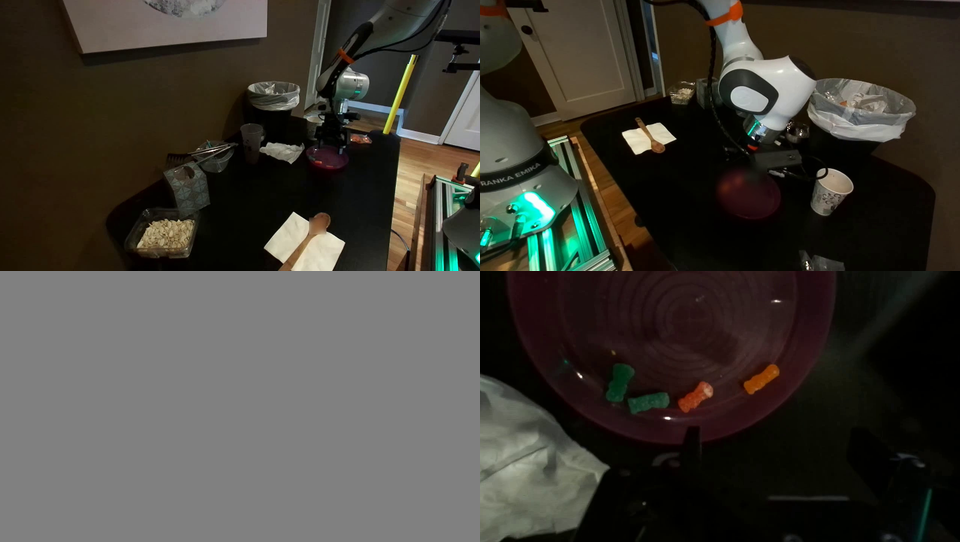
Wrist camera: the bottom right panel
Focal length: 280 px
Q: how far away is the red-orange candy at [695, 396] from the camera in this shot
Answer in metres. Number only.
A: 0.209
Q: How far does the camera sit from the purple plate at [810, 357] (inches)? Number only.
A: 8.2
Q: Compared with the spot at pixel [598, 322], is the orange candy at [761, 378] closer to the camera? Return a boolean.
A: False
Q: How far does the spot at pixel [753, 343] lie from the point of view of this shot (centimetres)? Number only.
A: 20.1
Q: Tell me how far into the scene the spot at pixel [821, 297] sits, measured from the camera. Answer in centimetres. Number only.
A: 19.0
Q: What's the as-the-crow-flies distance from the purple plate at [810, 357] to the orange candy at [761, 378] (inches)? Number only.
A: 1.6
